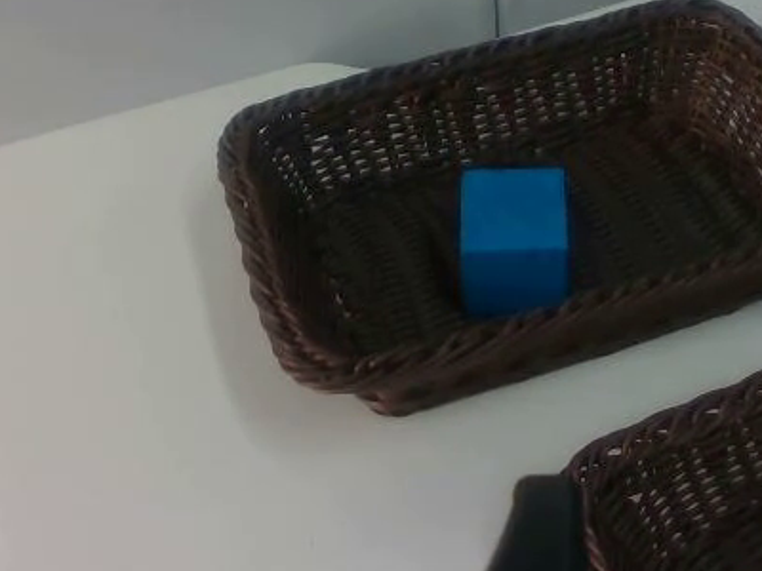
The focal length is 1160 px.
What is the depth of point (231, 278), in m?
0.608
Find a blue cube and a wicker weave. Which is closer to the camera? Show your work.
Blue cube: pixel (513, 206), depth ≈ 54.1 cm
Wicker weave: pixel (717, 177), depth ≈ 62.6 cm
Compare the depths: 54.1 < 62.6
Closer to the camera: blue cube
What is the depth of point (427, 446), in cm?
53.3
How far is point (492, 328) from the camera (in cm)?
49.2
